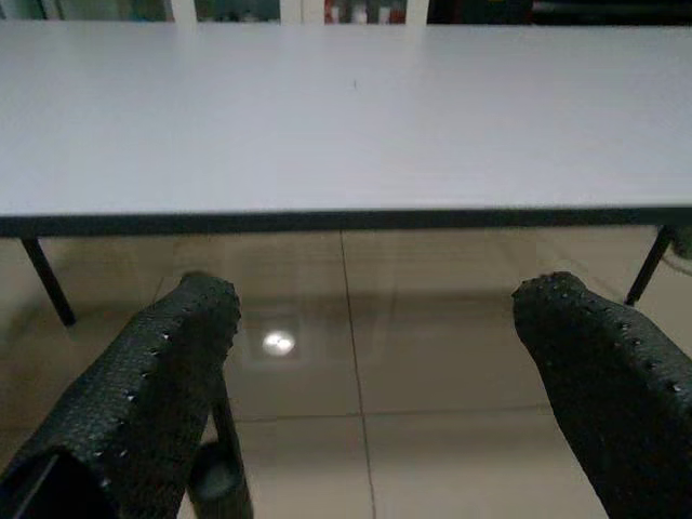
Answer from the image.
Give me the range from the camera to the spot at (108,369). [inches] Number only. 2.5
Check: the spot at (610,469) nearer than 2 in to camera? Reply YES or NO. NO
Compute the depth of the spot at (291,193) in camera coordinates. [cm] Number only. 27.9
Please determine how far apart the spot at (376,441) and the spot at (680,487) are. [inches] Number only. 35.8
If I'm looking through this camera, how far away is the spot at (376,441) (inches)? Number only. 35.3
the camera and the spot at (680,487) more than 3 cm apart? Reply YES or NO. YES
